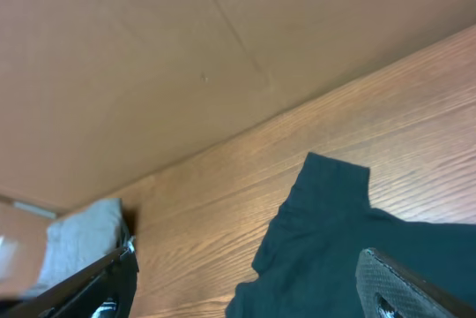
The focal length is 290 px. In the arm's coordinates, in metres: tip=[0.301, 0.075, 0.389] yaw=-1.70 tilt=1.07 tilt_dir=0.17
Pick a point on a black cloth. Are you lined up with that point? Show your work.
Black cloth: at (471, 259)
Spot straight below the gripper: below the image
Gap right in the image ≈ 0.124 m
Gap up in the image ≈ 0.069 m
Image right, in the arm's axes = (cos(yaw), sin(yaw)) = (cos(-1.70), sin(-1.70)) = (-0.129, -0.992)
Image up, in the arm's axes = (-sin(yaw), cos(yaw)) = (0.992, -0.129)
Move = gap right * image right + gap up * image up = 0.124 * (-0.129, -0.992) + 0.069 * (0.992, -0.129) = (0.052, -0.132) m
Target = tip + move = (0.301, 0.075) + (0.052, -0.132) = (0.353, -0.057) m
Distance to move = sqrt(0.052^2 + (-0.132)^2) = 0.142 m
Lined up (within 0.02 m)? 0.142 >= 0.02, so no
